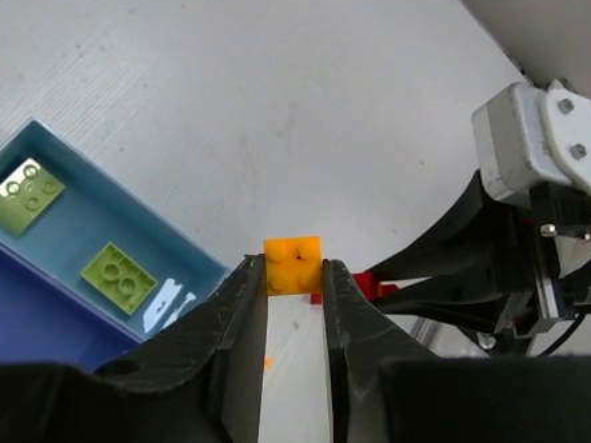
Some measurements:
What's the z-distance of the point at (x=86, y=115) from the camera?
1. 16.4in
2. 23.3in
1
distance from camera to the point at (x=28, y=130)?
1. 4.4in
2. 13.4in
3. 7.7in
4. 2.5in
2
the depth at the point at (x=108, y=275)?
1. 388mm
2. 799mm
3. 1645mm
1
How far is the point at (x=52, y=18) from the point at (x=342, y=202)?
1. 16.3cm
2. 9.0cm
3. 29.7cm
3
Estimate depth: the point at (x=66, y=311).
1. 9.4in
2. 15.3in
2
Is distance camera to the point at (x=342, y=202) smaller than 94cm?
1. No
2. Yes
2
